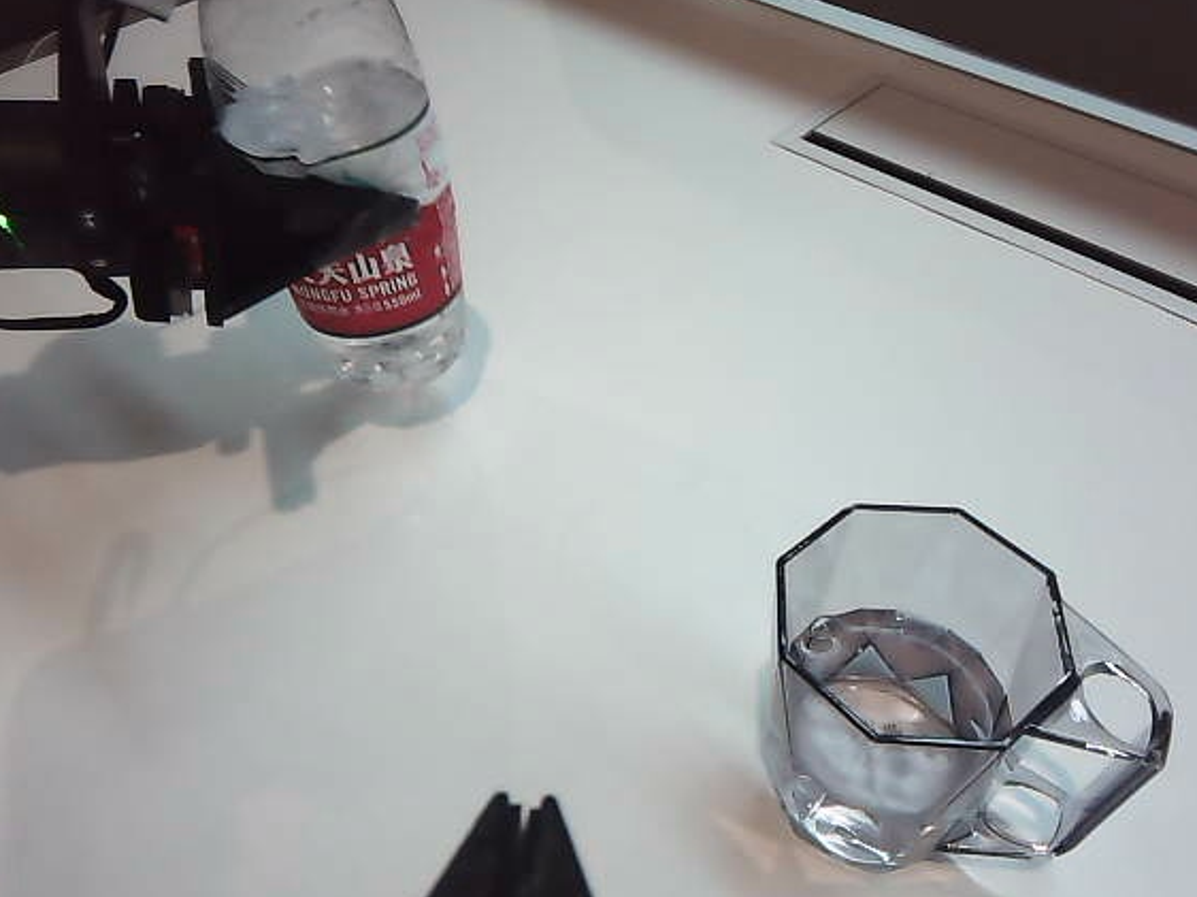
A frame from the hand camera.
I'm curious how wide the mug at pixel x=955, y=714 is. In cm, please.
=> 10.1 cm
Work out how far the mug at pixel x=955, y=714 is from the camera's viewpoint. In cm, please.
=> 33.1 cm
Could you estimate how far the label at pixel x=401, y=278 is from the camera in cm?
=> 38.8 cm
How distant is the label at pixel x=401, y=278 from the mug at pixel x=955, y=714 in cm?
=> 26.3 cm
